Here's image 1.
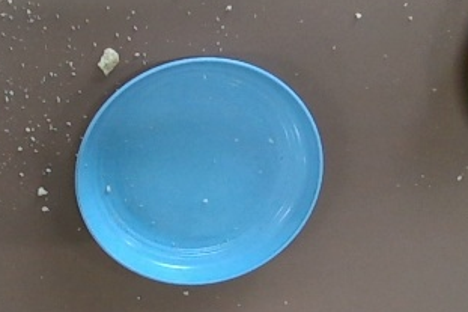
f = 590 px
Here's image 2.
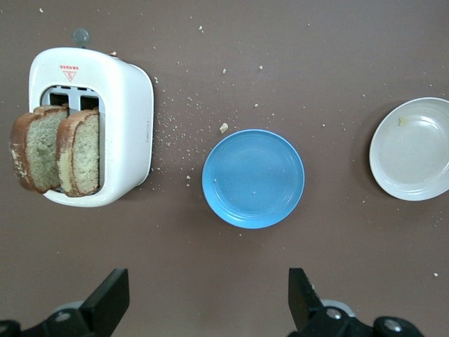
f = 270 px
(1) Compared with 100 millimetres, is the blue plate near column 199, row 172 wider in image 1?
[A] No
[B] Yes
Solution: B
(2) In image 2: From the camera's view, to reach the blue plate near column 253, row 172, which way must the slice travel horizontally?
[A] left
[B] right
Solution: B
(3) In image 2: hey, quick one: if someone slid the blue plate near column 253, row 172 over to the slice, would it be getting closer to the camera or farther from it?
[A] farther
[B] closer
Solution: B
